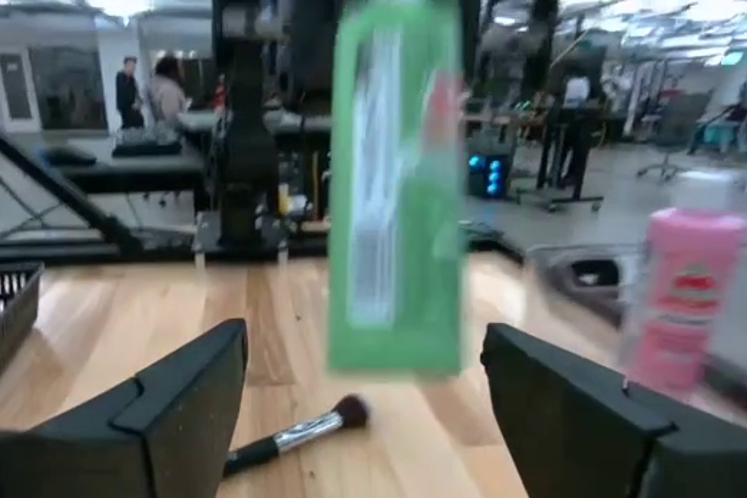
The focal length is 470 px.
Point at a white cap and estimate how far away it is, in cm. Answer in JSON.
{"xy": [703, 193], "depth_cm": 28.6}
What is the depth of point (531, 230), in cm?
370.3
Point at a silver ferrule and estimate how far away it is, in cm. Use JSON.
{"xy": [324, 424], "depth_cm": 30.4}
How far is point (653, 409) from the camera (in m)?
0.064
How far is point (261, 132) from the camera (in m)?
0.568
